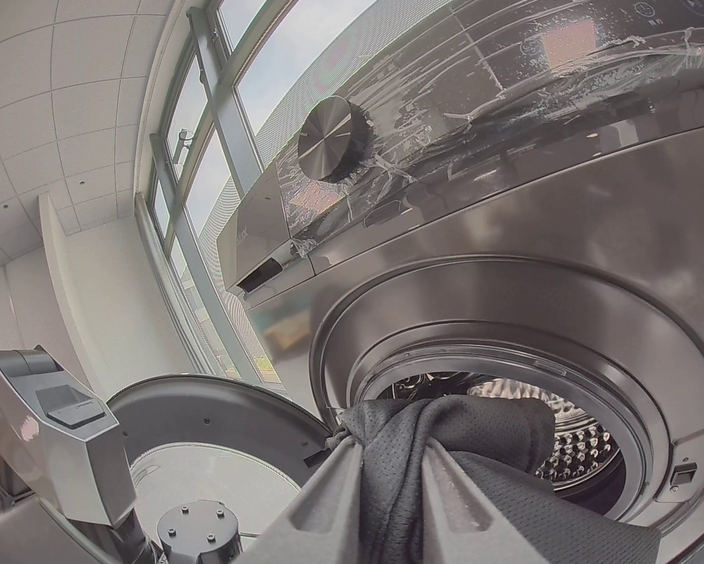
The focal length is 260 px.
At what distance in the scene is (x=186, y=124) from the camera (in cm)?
170.3

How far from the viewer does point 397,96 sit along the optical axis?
0.447 feet

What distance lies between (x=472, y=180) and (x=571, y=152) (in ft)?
0.17

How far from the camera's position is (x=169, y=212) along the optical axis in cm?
241.7

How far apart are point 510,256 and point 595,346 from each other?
0.262 ft

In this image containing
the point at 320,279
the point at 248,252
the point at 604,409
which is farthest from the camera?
the point at 248,252

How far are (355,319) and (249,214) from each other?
0.569 ft

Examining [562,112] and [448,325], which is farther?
[448,325]

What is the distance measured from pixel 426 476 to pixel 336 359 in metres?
0.22

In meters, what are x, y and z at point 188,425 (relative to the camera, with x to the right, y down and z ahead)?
(-0.214, 0.177, 0.270)

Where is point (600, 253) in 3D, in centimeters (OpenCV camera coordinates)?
(12.5, -1.7, 9.4)

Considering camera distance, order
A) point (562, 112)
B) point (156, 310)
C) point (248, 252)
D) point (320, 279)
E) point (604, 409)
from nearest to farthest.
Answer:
1. point (562, 112)
2. point (604, 409)
3. point (320, 279)
4. point (248, 252)
5. point (156, 310)

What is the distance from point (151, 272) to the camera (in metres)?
2.96

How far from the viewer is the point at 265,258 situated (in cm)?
26.9

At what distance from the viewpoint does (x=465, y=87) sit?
10.8 centimetres

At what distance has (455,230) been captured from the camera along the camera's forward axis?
5.62 inches

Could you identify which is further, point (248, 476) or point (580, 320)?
point (248, 476)

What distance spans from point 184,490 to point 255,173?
1376mm

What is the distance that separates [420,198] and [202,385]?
1.067 ft

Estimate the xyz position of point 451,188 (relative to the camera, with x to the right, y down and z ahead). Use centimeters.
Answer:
(5.5, -5.4, 13.4)

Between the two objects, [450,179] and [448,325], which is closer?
[450,179]

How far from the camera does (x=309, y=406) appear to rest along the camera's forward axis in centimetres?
35.9

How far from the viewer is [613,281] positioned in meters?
0.09
